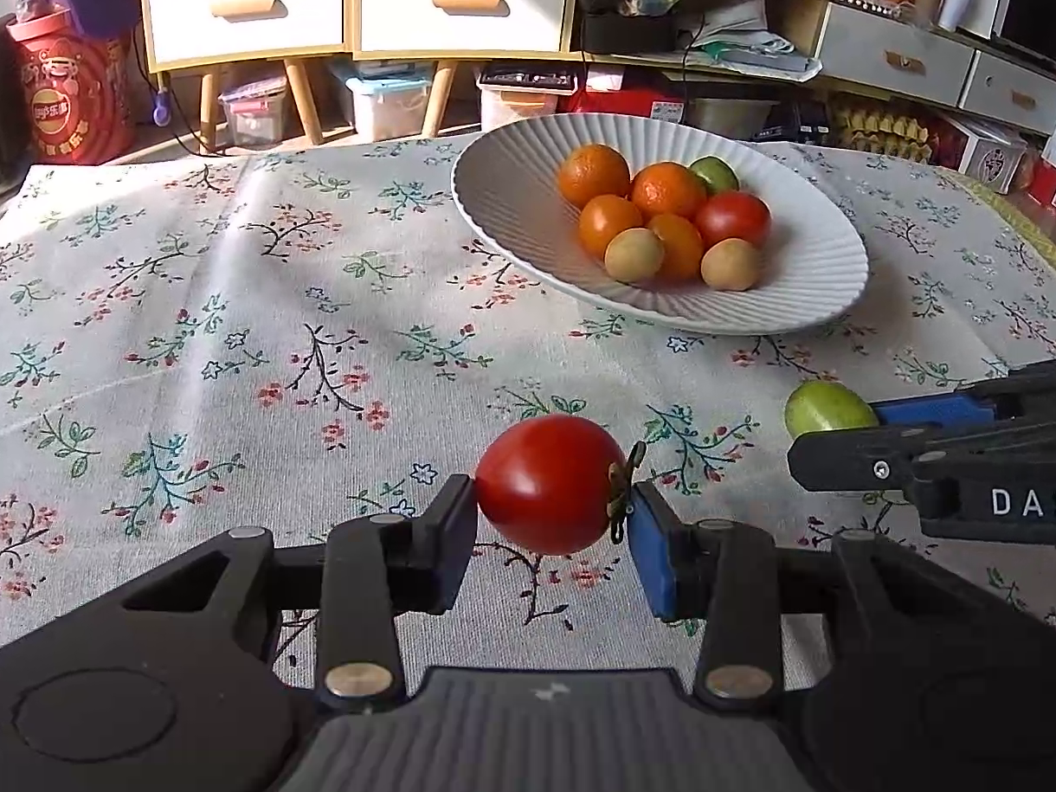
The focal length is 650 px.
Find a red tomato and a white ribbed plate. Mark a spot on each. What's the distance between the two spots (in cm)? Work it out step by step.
Red tomato: pixel (549, 485), depth ~ 13.5 cm
White ribbed plate: pixel (817, 290), depth ~ 27.0 cm
Difference in the image plane ~ 13.1 cm
Depth difference = 27.0 - 13.5 = 13.5 cm
Distance = sqrt(difference in the image plane**2 + depth difference**2) = sqrt(13.1**2 + 13.5**2) = 18.8 cm
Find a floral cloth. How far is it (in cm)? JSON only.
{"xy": [224, 316], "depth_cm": 25.1}
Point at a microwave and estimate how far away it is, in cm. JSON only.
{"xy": [1038, 4], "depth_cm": 104.5}
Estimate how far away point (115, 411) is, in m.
0.210
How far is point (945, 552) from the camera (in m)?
0.197
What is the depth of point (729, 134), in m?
1.262
